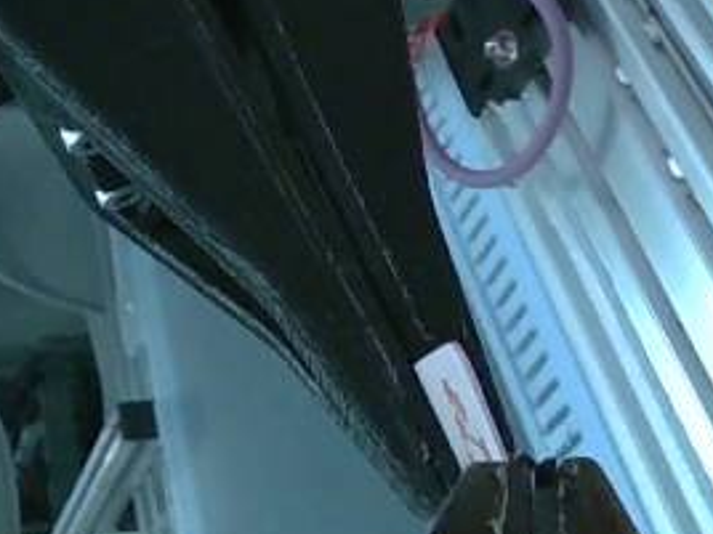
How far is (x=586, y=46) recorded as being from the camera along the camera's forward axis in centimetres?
37.2

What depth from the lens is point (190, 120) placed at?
115 mm

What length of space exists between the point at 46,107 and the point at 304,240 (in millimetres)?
34

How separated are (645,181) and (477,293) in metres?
0.10

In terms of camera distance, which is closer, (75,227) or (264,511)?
(264,511)

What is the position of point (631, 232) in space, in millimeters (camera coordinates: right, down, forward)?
(95, -12, 355)

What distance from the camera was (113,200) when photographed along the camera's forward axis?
0.504ft

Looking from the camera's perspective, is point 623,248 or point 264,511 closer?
point 623,248

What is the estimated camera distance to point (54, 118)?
0.13 meters

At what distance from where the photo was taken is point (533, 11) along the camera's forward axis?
15.26 inches

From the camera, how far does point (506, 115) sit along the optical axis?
41.1cm

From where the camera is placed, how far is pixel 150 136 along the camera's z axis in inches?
4.52

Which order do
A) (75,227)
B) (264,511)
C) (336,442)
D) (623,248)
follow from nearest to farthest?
(623,248)
(336,442)
(264,511)
(75,227)

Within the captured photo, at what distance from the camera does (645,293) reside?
344 mm

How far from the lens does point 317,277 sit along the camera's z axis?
118 millimetres

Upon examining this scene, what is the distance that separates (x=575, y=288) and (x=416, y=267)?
26.5 centimetres

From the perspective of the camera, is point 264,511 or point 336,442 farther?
point 264,511

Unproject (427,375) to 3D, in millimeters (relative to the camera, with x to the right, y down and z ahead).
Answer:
(8, 12, 119)

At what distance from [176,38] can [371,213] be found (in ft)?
0.09

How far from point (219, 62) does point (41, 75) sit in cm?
1.8

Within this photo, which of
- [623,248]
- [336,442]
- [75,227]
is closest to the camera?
[623,248]

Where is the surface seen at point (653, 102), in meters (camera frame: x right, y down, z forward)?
(0.099, -0.055, 0.339)
